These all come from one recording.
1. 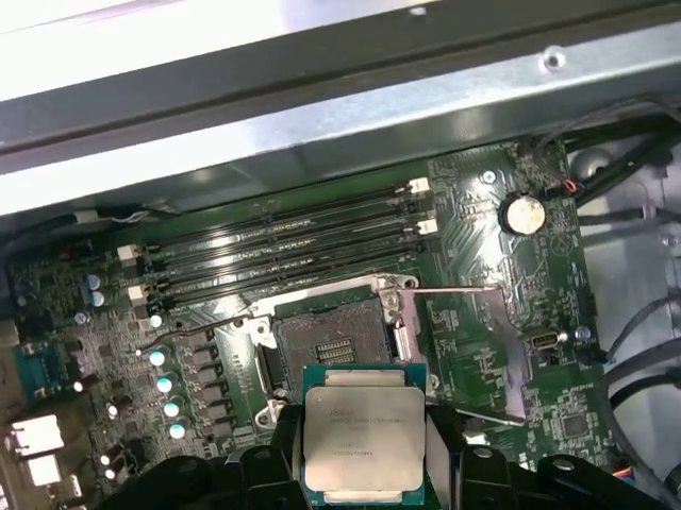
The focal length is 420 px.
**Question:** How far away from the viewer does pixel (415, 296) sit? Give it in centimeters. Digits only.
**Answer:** 22.9

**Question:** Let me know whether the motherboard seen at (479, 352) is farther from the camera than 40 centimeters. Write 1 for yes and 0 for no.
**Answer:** 0

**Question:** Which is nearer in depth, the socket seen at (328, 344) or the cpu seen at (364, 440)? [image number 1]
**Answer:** cpu

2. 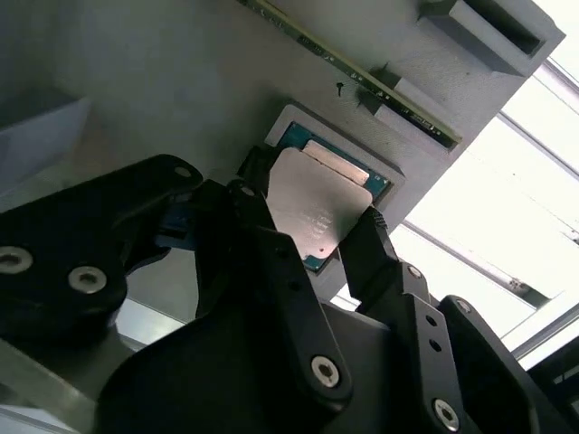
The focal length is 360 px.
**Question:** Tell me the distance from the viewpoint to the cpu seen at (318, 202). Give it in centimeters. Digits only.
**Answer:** 14.7

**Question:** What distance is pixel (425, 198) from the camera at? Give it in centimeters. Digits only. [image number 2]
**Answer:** 16.7

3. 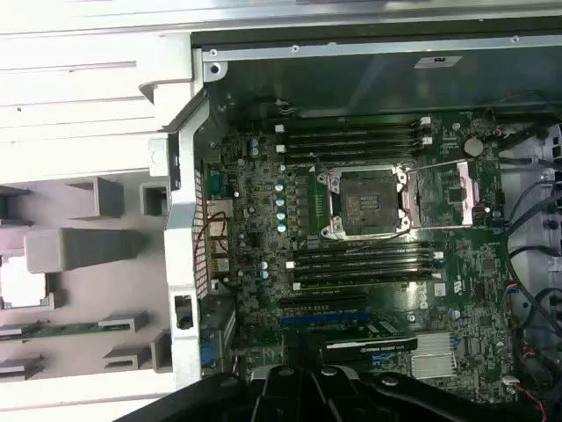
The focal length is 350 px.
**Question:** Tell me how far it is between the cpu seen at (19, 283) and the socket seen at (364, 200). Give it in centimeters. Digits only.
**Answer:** 36.0

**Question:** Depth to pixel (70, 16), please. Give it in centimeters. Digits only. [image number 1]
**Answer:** 23.1

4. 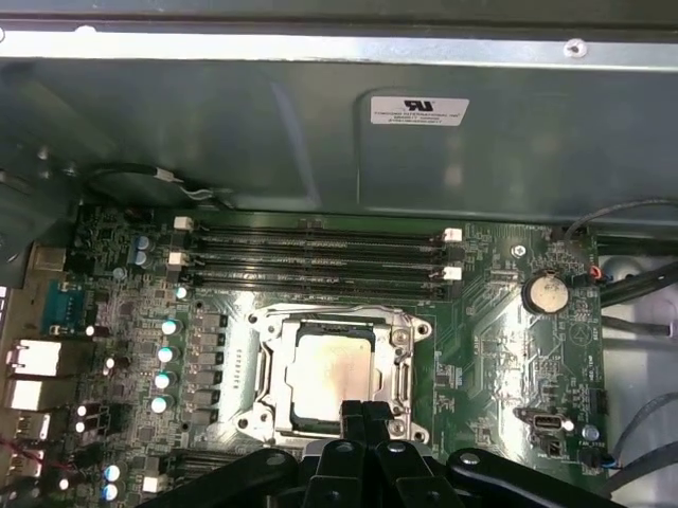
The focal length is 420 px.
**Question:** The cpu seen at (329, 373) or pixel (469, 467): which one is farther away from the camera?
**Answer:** cpu seen at (329, 373)

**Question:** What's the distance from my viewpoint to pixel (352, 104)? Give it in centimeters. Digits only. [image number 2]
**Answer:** 14.2

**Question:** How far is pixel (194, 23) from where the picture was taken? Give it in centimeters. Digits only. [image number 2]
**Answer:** 12.9

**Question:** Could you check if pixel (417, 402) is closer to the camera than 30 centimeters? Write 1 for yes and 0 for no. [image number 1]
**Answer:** 1

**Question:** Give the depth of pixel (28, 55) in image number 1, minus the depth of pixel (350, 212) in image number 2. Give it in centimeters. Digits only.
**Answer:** 8.4

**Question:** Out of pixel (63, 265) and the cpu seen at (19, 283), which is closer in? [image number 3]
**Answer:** pixel (63, 265)

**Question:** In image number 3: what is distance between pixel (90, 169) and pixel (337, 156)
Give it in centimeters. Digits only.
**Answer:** 26.5

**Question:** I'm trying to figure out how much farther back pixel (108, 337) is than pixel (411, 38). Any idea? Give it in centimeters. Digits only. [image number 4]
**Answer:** 14.4

